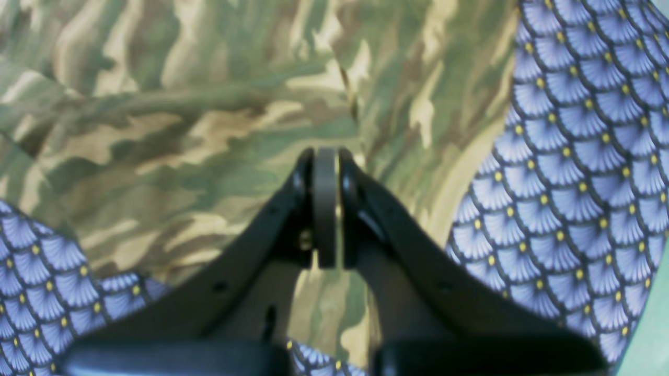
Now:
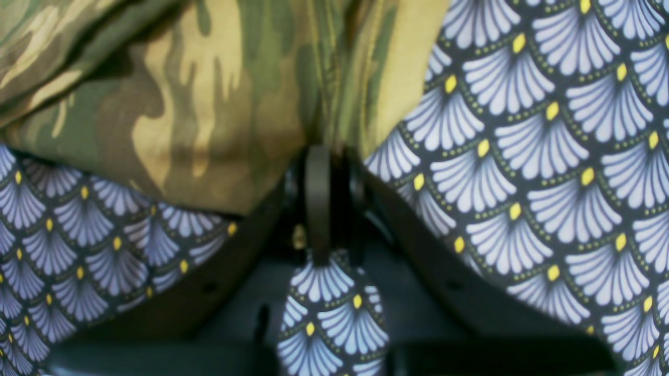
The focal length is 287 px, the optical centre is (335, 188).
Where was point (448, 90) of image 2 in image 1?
hidden
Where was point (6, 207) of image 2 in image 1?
[111, 306]
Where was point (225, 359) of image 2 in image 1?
on the gripper
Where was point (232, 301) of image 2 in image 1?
on the gripper
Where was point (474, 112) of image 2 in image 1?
hidden
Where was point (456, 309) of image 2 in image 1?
on the gripper
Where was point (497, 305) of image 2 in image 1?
on the gripper
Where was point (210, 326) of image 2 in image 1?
on the gripper
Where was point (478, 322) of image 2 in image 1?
on the gripper
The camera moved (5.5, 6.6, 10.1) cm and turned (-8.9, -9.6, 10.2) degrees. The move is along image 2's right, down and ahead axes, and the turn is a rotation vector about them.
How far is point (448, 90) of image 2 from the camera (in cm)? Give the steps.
Match in image 1: hidden, so can't triangulate
Depth ≈ 11.3 cm
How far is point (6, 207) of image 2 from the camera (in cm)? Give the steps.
Match in image 1: (111, 306)
Lens distortion: too large to triangulate
Depth ≈ 14.2 cm
